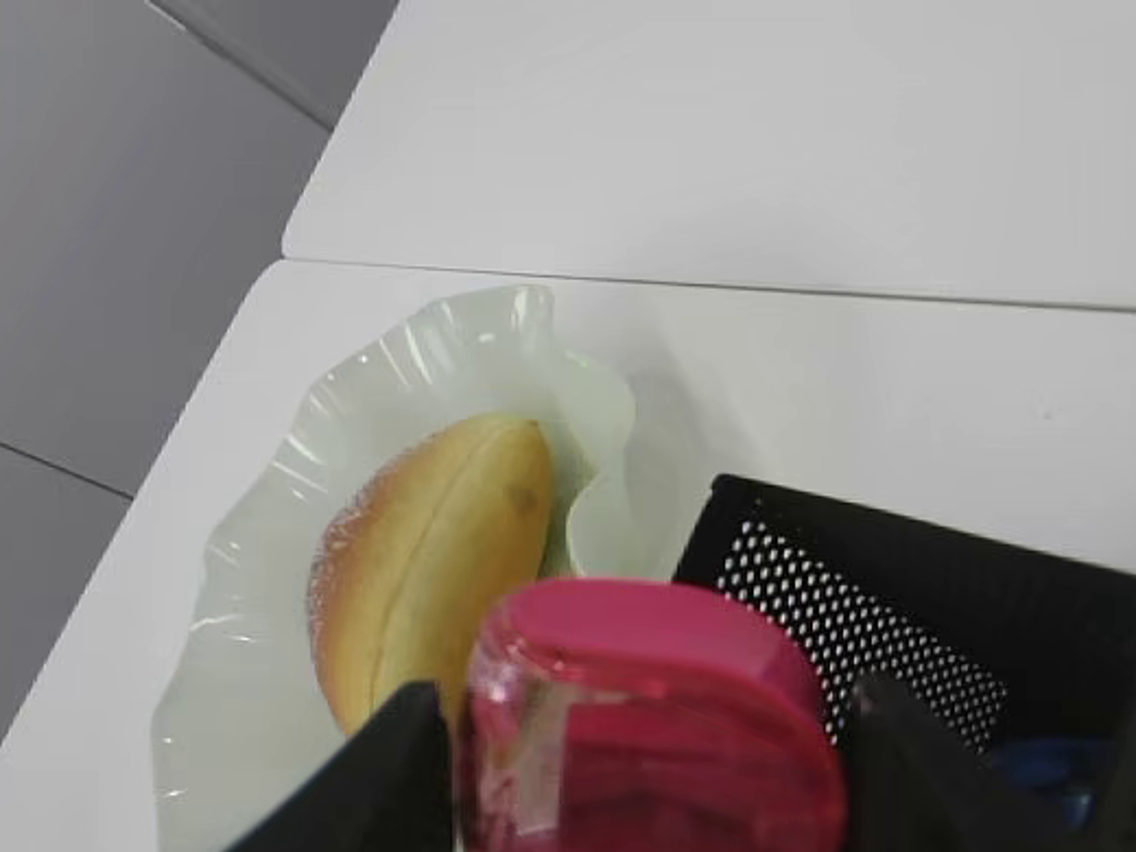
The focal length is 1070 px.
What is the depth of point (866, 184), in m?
0.342
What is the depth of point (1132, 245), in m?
0.267
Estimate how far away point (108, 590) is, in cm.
64.3
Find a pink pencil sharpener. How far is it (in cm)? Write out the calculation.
Position in the image: (656, 763)
Opposite edges: (457, 764), (839, 764)
Size in pixels = 839 - 457 = 382 px
Actual size ≈ 3.9 cm
Distance = focal length * actual size / size in pixels = 1070 * 3.9 / 382 = 10.9 cm
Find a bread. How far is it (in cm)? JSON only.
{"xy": [429, 555], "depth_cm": 32.6}
